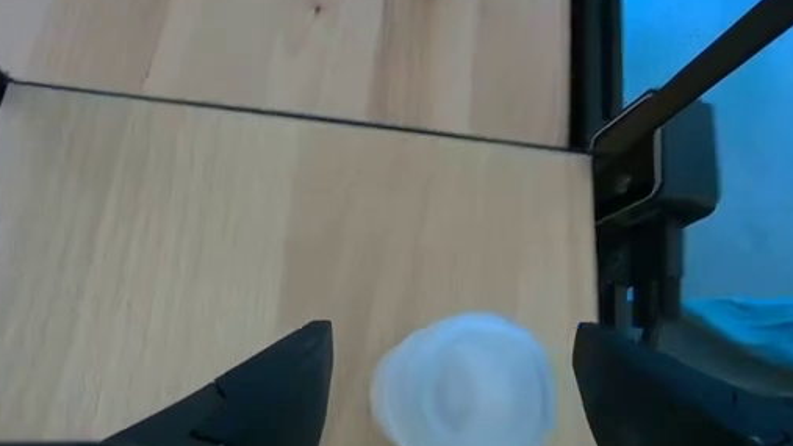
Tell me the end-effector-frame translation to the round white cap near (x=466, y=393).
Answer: 1 millimeter to the right, 0 millimeters down and 15 millimeters back
